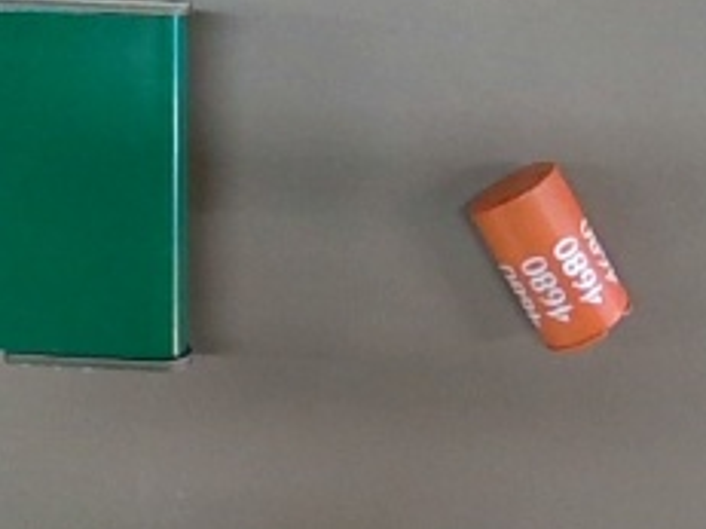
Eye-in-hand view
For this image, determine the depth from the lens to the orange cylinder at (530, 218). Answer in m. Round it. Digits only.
0.53

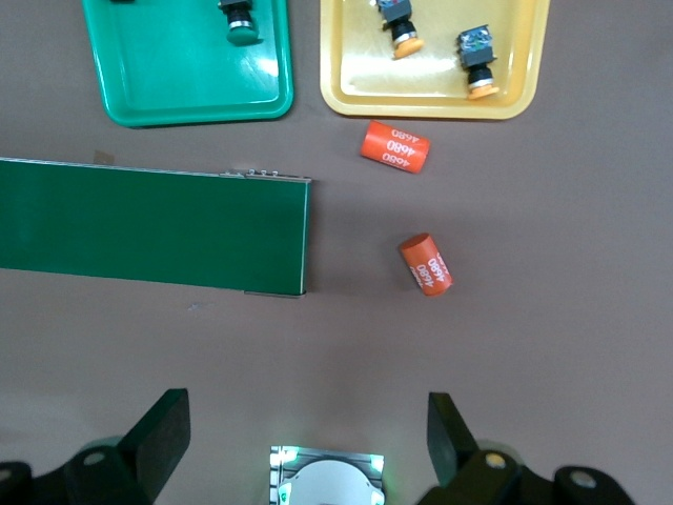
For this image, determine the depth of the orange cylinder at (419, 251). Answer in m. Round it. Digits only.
0.55

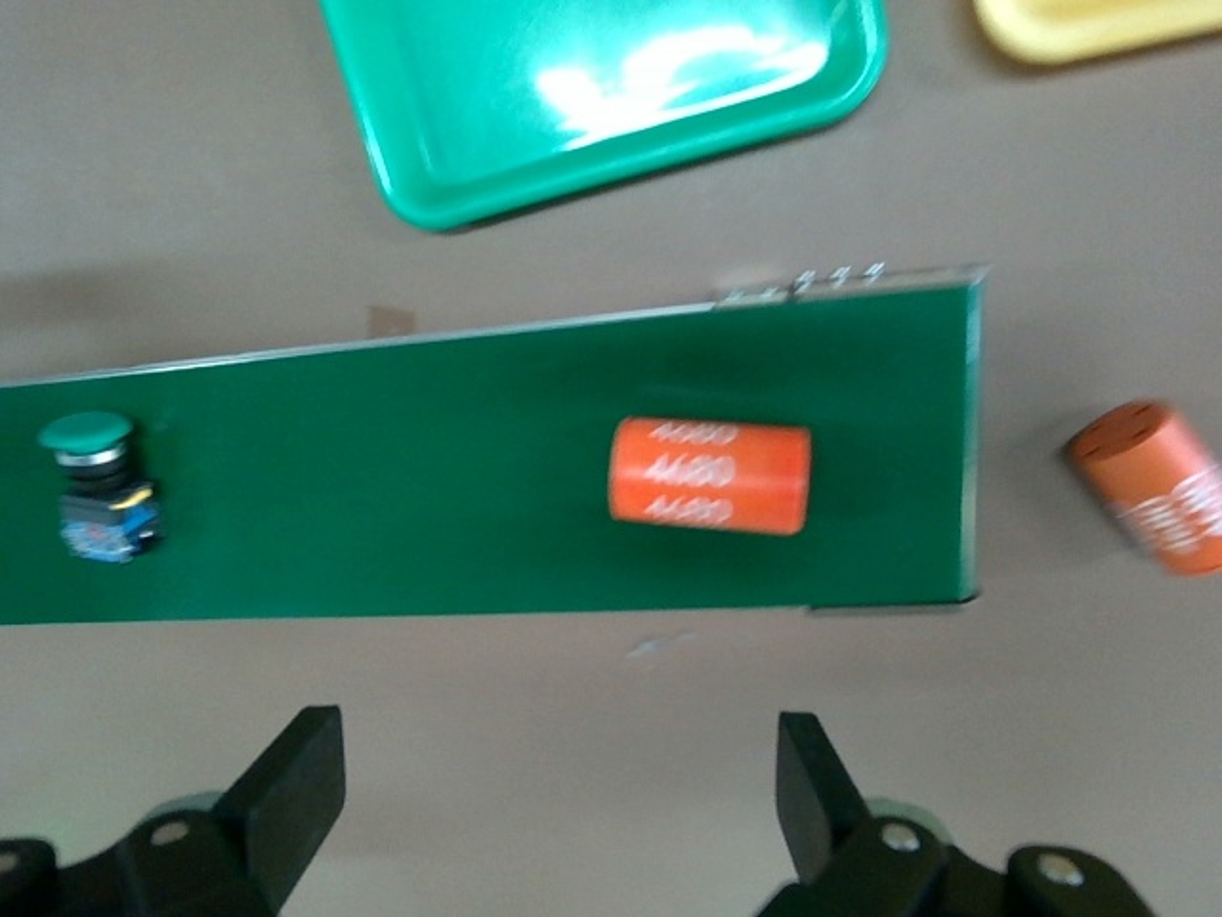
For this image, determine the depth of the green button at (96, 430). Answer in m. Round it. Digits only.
0.39

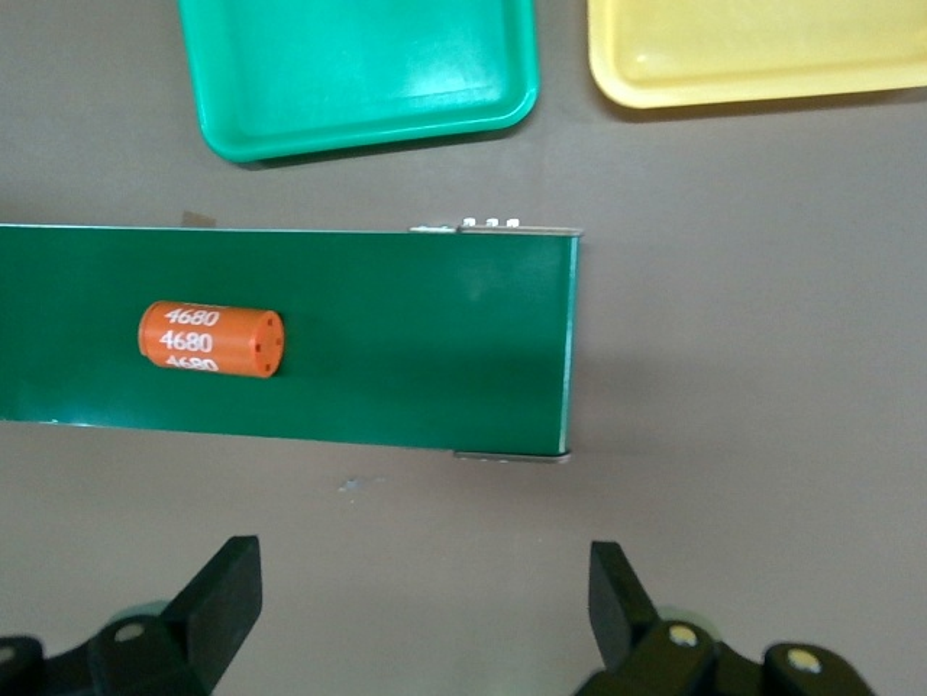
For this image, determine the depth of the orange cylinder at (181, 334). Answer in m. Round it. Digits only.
0.37

